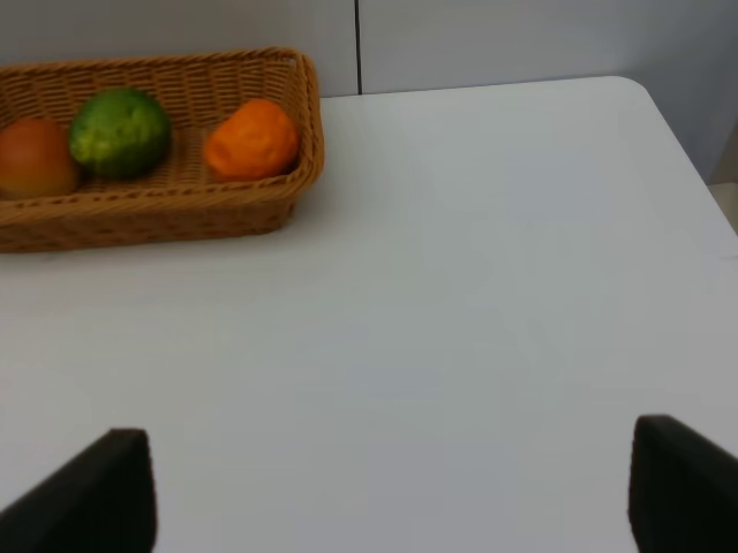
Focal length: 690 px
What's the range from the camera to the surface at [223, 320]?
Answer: Depth: 49.7 cm.
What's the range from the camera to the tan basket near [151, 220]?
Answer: Depth: 51.7 cm.
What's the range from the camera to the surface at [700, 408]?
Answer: Depth: 43.6 cm.
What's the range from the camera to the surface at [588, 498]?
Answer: Depth: 39.6 cm.
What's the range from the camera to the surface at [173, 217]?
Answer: Depth: 51.5 cm.
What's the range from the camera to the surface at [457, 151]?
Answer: Depth: 63.2 cm.
